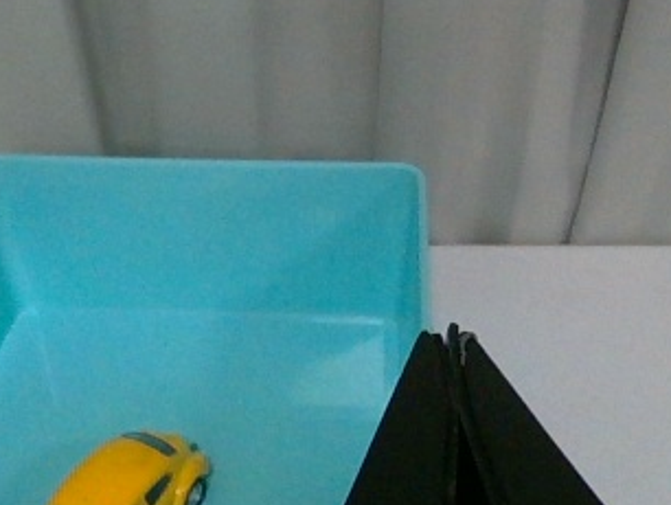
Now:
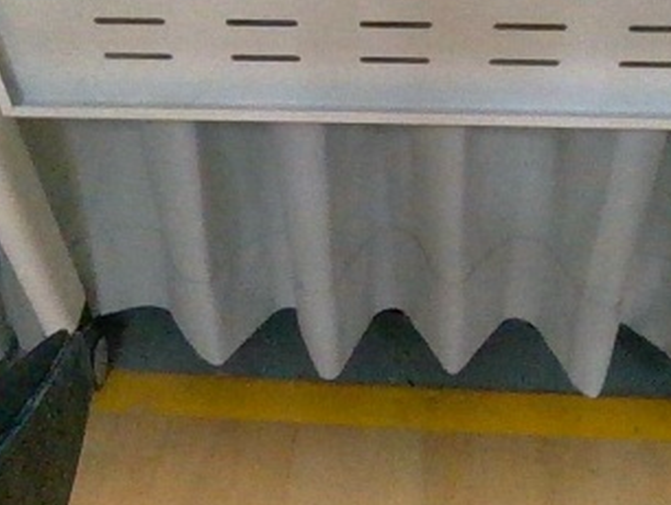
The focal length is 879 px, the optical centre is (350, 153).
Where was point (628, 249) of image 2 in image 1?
hidden
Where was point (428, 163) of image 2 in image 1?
hidden
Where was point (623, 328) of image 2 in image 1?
hidden
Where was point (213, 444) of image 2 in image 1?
hidden
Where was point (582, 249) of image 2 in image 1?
hidden
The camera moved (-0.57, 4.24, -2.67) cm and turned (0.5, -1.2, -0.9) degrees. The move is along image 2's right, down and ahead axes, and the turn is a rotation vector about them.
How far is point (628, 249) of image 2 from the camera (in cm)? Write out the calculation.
Same point in image 1: hidden, so can't triangulate
Depth by eye: about 69.5 cm
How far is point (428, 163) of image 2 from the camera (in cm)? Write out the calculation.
Same point in image 1: hidden, so can't triangulate
Depth by eye: about 67.1 cm
